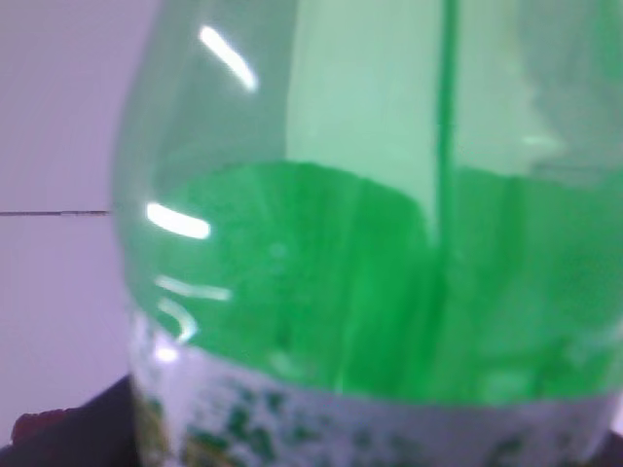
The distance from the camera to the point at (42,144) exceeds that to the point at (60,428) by 27.3cm.
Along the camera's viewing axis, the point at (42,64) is 33.3cm out.
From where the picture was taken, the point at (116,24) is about 32.6cm away.
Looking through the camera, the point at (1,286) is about 36.2cm away.
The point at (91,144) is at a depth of 34.0cm.
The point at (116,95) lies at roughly 33.3cm from the camera.
